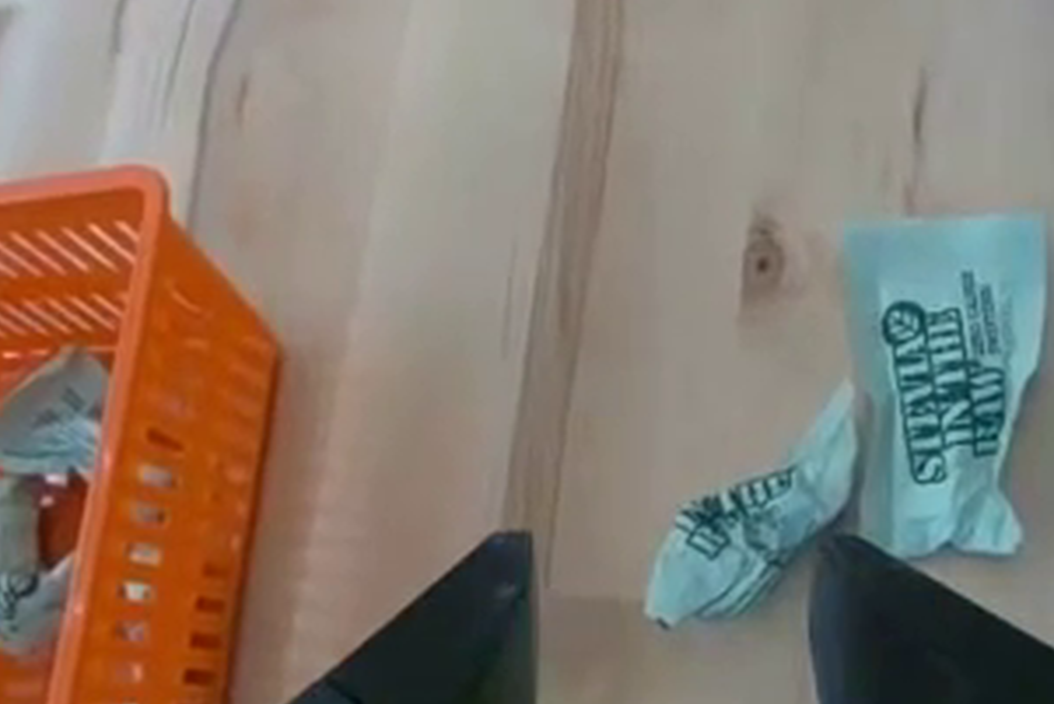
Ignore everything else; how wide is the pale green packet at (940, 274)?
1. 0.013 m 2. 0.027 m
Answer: 2
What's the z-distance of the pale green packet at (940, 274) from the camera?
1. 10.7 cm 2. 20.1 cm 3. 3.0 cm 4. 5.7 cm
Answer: 2
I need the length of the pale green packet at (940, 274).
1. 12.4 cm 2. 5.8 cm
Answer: 2
